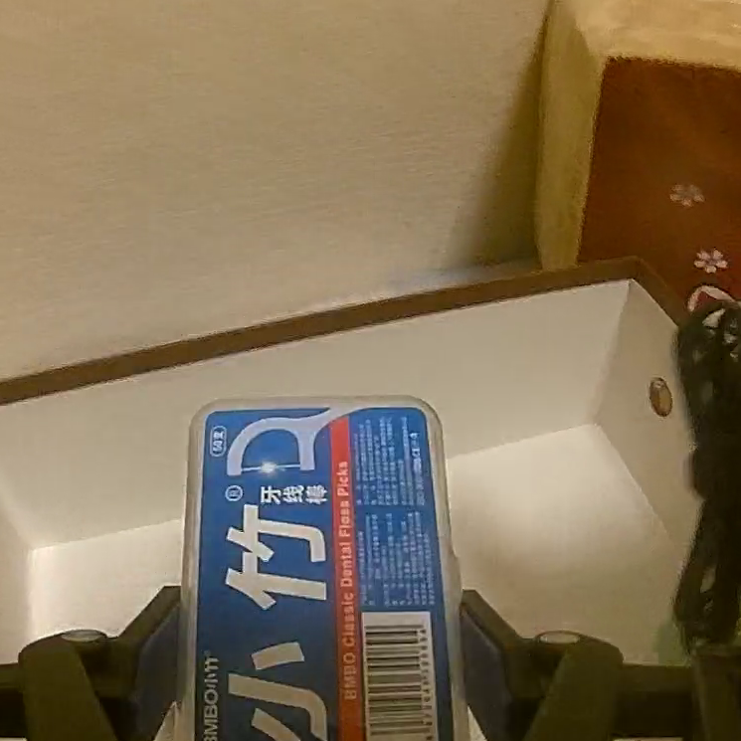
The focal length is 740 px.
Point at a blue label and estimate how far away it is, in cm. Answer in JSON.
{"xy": [320, 652], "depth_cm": 12.9}
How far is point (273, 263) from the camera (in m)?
0.49
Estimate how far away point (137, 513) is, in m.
0.38
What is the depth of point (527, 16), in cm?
42.0
